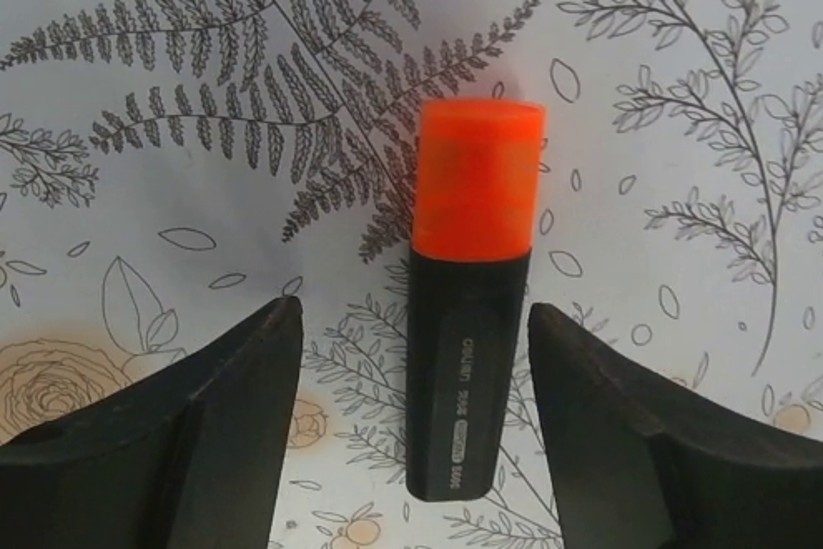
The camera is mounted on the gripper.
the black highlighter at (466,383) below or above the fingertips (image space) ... Below.
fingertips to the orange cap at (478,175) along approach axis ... 1.4 cm.
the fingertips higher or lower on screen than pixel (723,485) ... Higher.
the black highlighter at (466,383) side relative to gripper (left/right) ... Right.
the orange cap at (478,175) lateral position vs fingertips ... Right by 1.3 cm.
